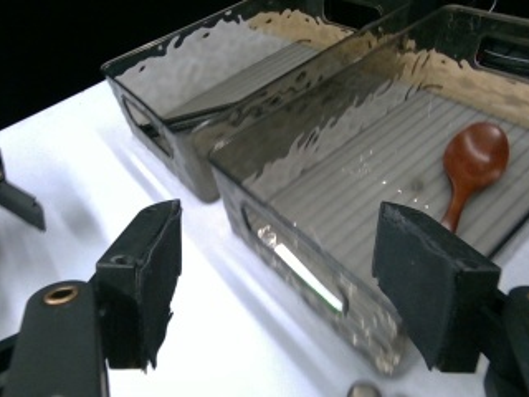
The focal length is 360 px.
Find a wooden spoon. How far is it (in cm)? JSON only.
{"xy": [475, 157], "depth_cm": 25.7}
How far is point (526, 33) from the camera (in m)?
0.27
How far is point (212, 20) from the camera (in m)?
0.38
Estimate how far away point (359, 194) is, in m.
0.28
